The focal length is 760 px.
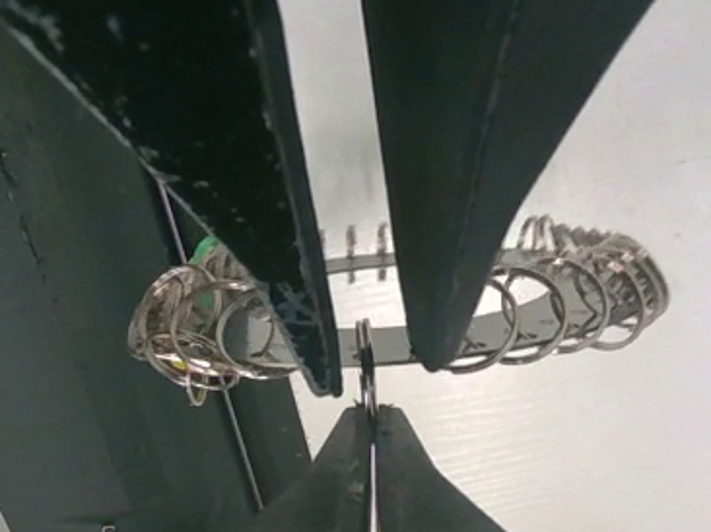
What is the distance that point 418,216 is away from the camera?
11.1 cm

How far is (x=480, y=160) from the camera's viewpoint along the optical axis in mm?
83

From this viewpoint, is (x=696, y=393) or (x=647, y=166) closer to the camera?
(x=647, y=166)

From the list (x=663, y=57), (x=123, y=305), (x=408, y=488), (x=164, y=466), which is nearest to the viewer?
(x=408, y=488)

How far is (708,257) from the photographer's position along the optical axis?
0.352 m

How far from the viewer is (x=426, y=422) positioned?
1.241 feet

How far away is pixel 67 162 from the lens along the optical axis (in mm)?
342

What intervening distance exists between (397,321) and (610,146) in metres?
0.125

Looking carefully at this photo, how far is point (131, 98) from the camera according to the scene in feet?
0.210

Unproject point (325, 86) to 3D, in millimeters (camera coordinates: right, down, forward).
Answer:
(-13, -77, 337)

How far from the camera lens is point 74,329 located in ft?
1.191

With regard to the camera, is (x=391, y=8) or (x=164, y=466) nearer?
(x=391, y=8)

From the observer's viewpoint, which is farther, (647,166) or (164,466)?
(164,466)

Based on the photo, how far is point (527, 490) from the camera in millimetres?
387

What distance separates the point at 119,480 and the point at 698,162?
32.0 cm

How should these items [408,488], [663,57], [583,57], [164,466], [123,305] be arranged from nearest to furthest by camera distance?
1. [583,57]
2. [408,488]
3. [663,57]
4. [123,305]
5. [164,466]

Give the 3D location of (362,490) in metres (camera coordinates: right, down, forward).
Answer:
(0.001, 0.030, 0.101)

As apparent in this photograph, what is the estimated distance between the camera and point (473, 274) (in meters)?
0.105

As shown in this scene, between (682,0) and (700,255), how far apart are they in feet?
0.369

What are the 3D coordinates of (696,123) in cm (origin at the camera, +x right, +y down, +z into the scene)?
(15.1, -6.3, 33.7)

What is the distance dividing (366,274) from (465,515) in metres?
0.271

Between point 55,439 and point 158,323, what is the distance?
9.13 inches

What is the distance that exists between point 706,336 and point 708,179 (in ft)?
0.253
